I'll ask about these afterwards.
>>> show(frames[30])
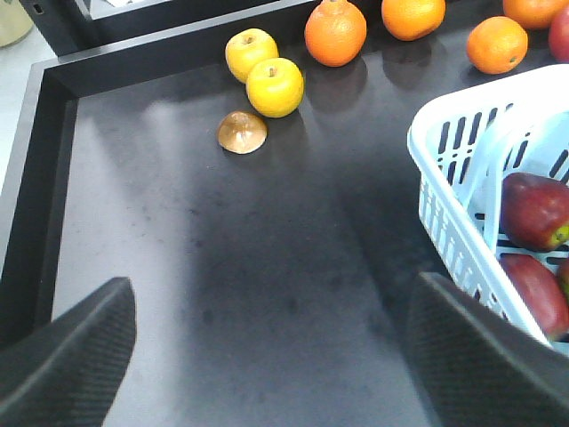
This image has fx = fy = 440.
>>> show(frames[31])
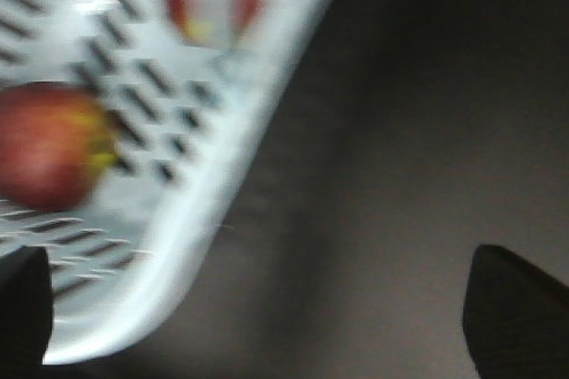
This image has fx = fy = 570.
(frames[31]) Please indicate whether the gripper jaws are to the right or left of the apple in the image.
right

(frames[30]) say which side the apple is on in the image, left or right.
right

